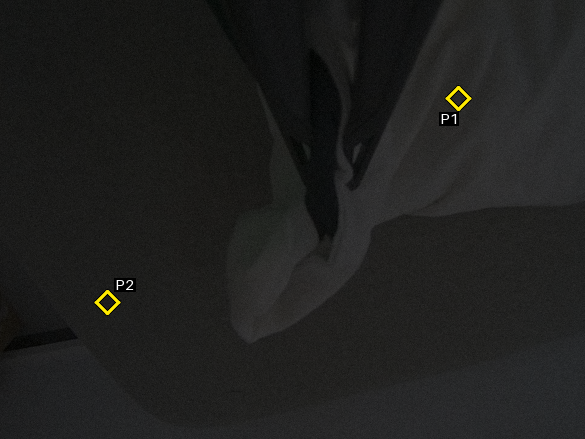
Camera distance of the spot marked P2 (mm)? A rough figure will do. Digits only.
261

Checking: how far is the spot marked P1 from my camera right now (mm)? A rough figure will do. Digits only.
159

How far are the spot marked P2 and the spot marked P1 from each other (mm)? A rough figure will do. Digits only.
298

